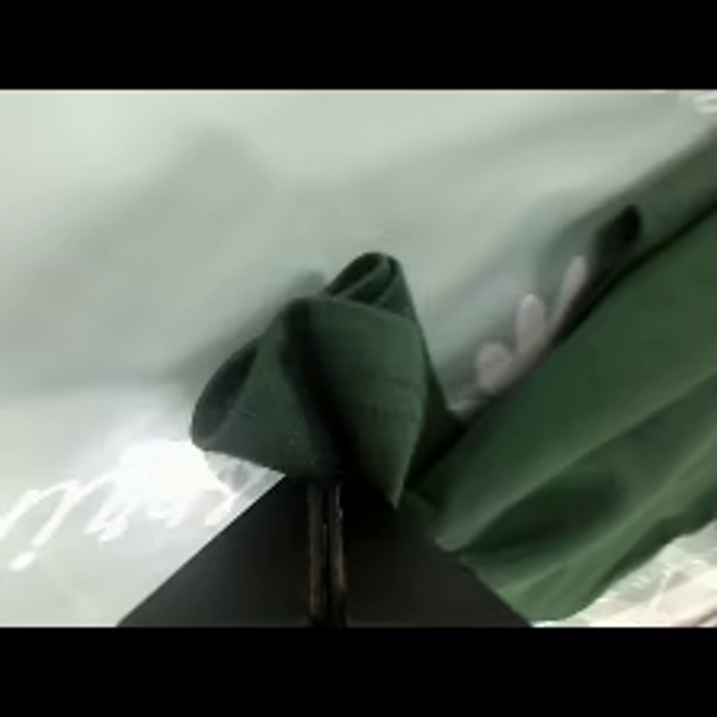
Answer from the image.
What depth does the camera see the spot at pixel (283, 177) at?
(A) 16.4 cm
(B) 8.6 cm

(A)

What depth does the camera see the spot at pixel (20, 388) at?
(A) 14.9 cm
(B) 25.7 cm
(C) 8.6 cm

(A)

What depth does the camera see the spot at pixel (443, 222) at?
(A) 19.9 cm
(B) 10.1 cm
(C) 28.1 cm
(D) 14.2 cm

(A)

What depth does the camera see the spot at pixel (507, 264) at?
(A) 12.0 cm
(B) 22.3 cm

(B)

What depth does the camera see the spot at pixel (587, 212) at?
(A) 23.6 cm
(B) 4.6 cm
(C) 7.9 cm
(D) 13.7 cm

(A)

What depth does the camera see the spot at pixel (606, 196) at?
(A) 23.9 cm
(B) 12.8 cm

(A)

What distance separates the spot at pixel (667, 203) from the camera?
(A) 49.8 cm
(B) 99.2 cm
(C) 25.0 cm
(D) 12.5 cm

(C)

